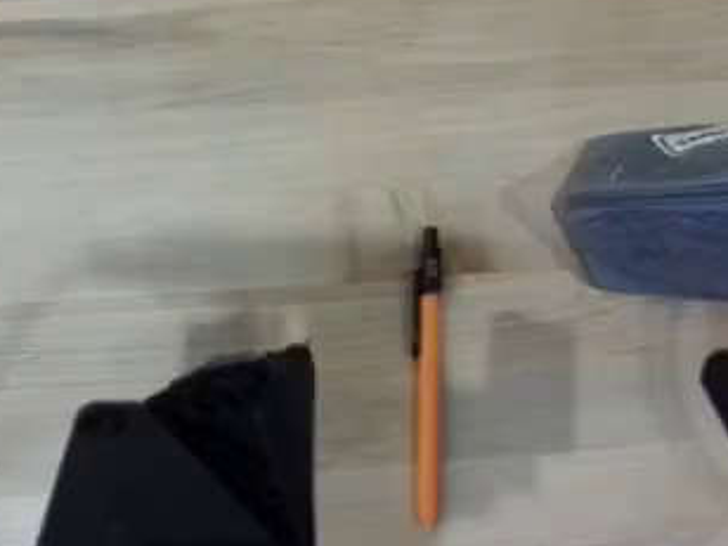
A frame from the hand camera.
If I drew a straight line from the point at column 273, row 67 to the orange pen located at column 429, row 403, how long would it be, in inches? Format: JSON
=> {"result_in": 7.1}
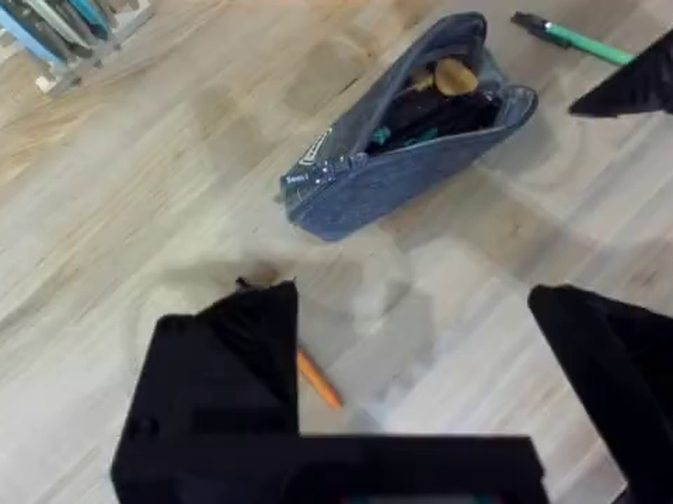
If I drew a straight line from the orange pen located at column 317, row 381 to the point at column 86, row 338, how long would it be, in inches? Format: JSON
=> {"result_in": 8.1}
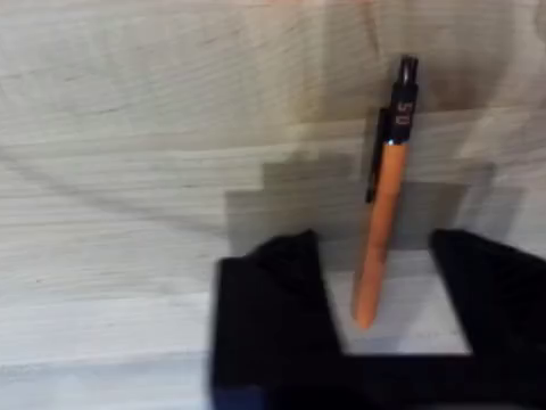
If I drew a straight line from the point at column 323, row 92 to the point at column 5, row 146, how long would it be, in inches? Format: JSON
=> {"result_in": 5.4}
